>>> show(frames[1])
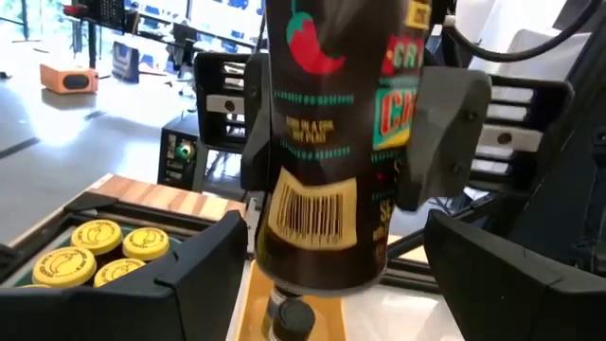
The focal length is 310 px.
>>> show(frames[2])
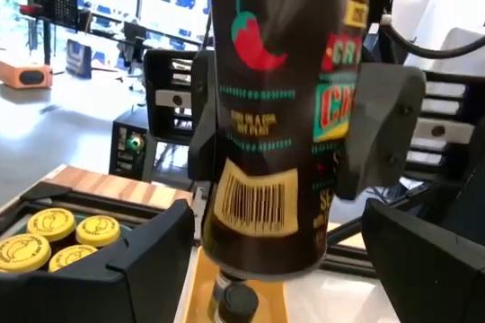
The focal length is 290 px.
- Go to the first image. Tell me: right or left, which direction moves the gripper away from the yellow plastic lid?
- Right
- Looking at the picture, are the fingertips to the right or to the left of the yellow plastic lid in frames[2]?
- Right
